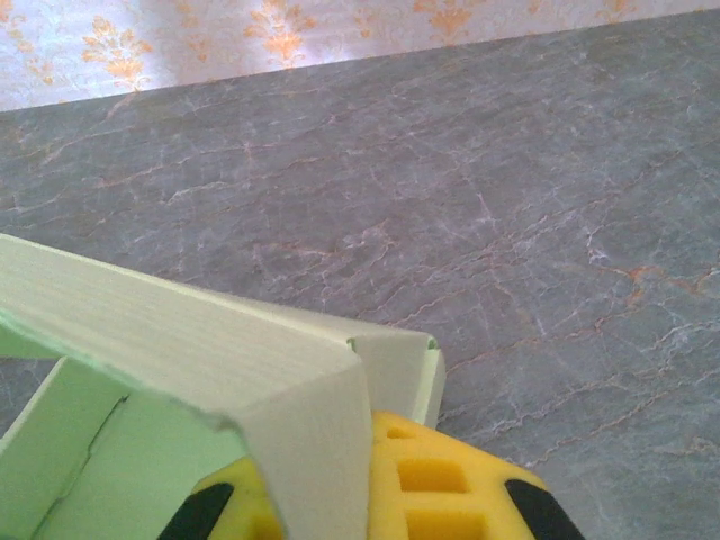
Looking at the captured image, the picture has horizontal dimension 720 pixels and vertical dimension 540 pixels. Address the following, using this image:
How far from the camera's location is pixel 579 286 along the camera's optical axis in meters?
0.221

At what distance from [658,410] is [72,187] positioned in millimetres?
385

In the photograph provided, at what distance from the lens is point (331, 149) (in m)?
0.314

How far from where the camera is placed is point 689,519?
157 millimetres

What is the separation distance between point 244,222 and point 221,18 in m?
0.199

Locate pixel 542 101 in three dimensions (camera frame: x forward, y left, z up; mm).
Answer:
(320, -130, 120)

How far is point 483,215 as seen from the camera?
10.14 inches

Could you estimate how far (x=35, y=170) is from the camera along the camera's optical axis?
34.2cm

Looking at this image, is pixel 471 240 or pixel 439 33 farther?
pixel 439 33

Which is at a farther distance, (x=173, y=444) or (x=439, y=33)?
(x=439, y=33)

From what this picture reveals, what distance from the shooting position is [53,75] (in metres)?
0.387

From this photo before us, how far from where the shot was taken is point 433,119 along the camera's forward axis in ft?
1.052

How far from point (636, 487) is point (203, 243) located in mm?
248

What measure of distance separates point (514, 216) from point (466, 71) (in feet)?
0.545

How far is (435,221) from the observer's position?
0.851 feet

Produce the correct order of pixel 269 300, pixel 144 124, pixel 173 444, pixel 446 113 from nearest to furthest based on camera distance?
1. pixel 173 444
2. pixel 269 300
3. pixel 446 113
4. pixel 144 124

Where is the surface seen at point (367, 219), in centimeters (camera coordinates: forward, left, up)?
(26.7, -0.2, 2.8)

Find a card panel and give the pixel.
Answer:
(192,331)
